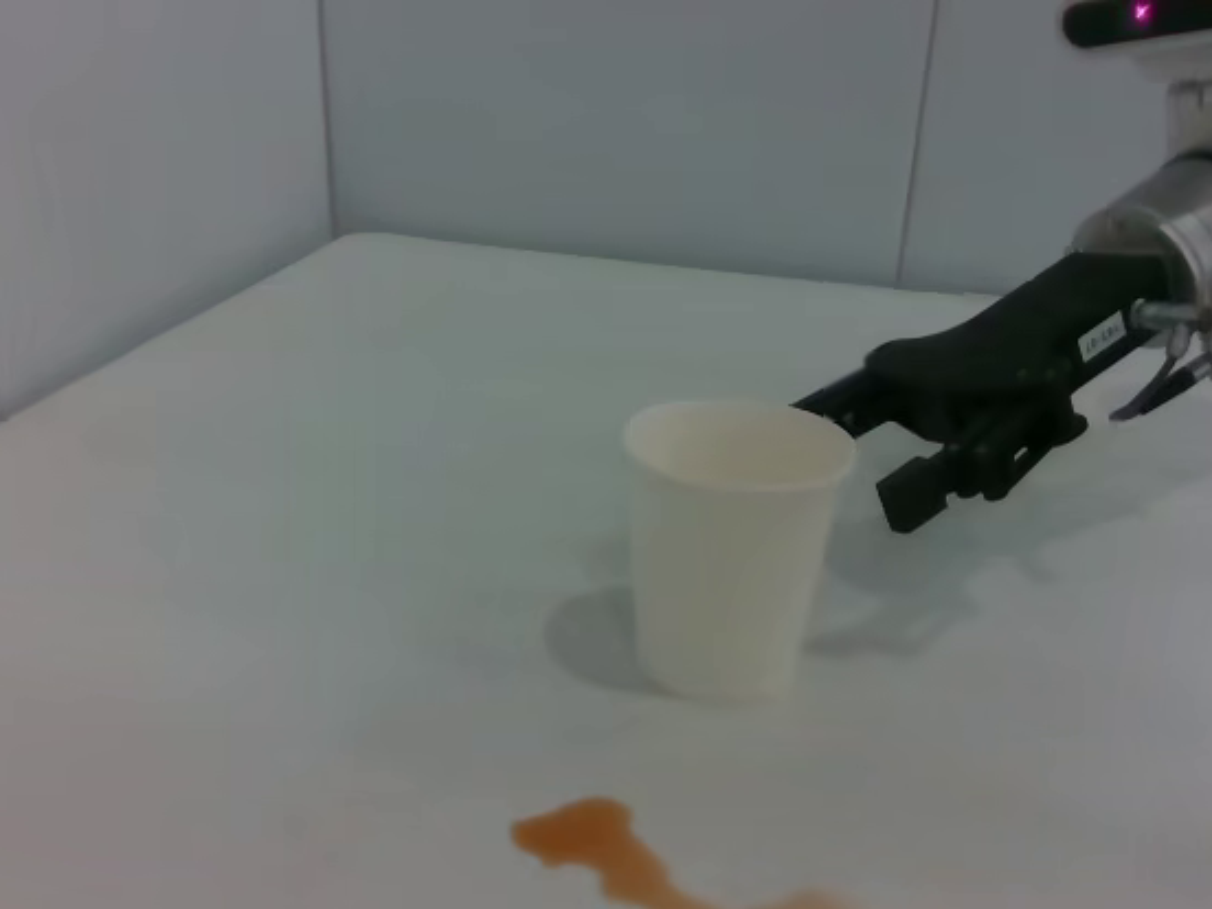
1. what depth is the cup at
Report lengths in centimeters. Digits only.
38.9
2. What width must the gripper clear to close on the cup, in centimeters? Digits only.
5.9
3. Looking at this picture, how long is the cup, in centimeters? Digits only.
9.7
